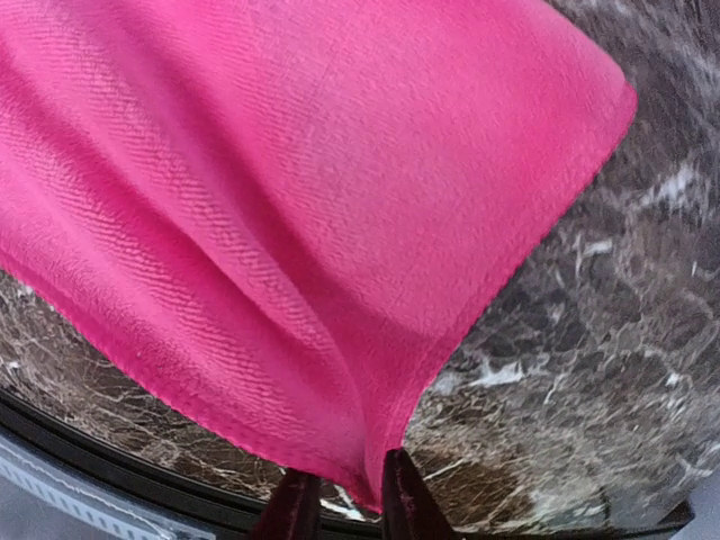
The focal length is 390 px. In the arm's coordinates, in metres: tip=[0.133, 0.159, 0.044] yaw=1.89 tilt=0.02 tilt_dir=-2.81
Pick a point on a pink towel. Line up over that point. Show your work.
Pink towel: at (273, 199)
Spot straight below the gripper: (350, 466)
Error right in the image ≈ -0.018 m
Error up in the image ≈ 0.064 m
Image right, in the arm's axes = (cos(yaw), sin(yaw)) = (cos(1.89), sin(1.89)) = (-0.314, 0.949)
Image up, in the arm's axes = (-sin(yaw), cos(yaw)) = (-0.949, -0.314)
Move = error right × image right + error up × image up = -0.018 × (-0.314, 0.949) + 0.064 × (-0.949, -0.314) = (-0.055, -0.037) m
Goal = tip + move = (0.133, 0.159) + (-0.055, -0.037) = (0.078, 0.122) m
Distance to move = √((-0.055)² + (-0.037)²) = 0.066 m
Lined up already (within 0.02 m)? 0.066 ≥ 0.02, so no
